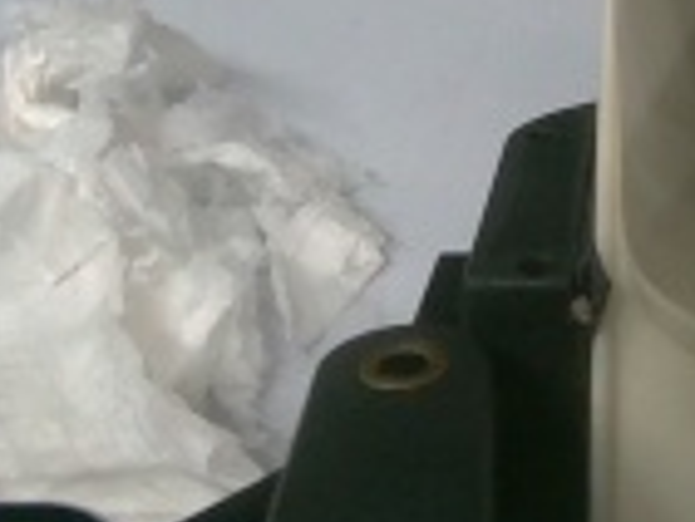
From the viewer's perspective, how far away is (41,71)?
0.290 meters

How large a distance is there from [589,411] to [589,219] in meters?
0.016

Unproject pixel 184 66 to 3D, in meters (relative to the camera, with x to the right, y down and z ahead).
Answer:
(-0.038, -0.048, 0.276)

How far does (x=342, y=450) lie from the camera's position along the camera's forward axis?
0.226ft

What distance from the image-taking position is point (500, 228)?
0.285 ft

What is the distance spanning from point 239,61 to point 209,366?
0.374 ft

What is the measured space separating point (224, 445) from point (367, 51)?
0.414 ft

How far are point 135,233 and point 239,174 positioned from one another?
0.090 feet

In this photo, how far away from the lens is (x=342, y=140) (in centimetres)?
29.2

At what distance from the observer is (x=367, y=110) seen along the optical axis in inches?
11.63

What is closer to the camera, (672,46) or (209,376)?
(672,46)

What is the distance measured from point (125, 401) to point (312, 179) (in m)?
0.066

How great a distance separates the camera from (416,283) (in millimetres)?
257

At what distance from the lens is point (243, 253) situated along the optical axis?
0.795 feet

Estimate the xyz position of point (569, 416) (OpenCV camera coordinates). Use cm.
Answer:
(1.7, 1.2, 8.1)

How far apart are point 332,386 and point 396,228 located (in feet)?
0.638

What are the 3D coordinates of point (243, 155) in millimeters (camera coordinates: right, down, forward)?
(-23, -26, 266)

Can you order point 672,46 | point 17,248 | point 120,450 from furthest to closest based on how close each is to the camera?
point 17,248, point 120,450, point 672,46

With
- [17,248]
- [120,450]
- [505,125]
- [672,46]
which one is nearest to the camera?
[672,46]

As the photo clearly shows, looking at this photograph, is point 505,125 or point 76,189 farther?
point 505,125

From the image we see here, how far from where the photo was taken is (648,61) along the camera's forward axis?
5.7 centimetres

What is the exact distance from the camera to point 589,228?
0.282ft
